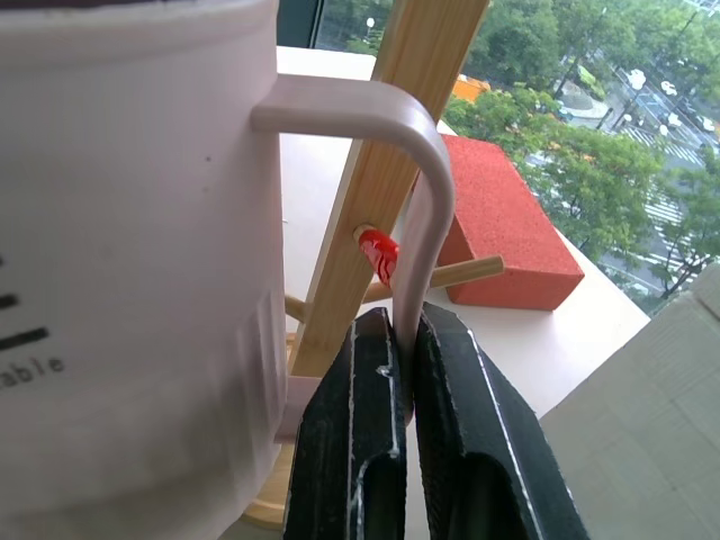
Query: Is the spot at pixel (62, 509) nearer to the camera than the red-tipped peg located at (379, 254), or the other way round?
Result: spot at pixel (62, 509)
Query: Is the spot at pixel (251, 483) nearer to the camera than the spot at pixel (264, 296), or the other way round?
Result: spot at pixel (264, 296)
Query: Is the spot at pixel (242, 275) nearer to the camera than the spot at pixel (269, 439), or the other way round?
Result: spot at pixel (242, 275)
Query: Taking depth into account, what's the distance between the spot at pixel (149, 401) and the spot at pixel (264, 296) (inches)? Just the number.
Result: 1.0
Query: What's the z-distance of the spot at pixel (244, 251) from the camera (inches)? Just the number.
Result: 2.8
Query: Depth of the spot at pixel (149, 401) from the viewer (inches)? Just the number.
Result: 2.8
